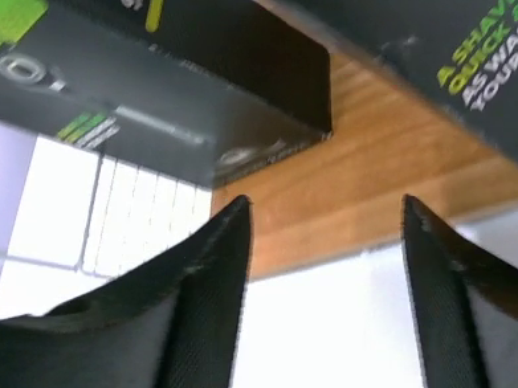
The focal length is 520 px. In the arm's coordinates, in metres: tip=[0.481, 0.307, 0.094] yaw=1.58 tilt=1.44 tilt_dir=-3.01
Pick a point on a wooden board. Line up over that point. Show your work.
Wooden board: at (326, 203)
Going straight down, the gripper lands at: (460, 267)
Offset right in the image: about -0.057 m
Offset up in the image: about 0.039 m
Image right, in the arm's axes = (cos(yaw), sin(yaw)) = (cos(1.58), sin(1.58)) = (-0.009, 1.000)
Image up, in the arm's axes = (-sin(yaw), cos(yaw)) = (-1.000, -0.009)
Move = offset right * image right + offset up * image up = -0.057 * (-0.009, 1.000) + 0.039 * (-1.000, -0.009) = (-0.038, -0.057) m
Target = tip + move = (0.481, 0.307) + (-0.038, -0.057) = (0.443, 0.250) m
Distance to move = sqrt((-0.038)^2 + (-0.057)^2) = 0.069 m
Lined up already (within 0.02 m)? 0.069 >= 0.02, so no
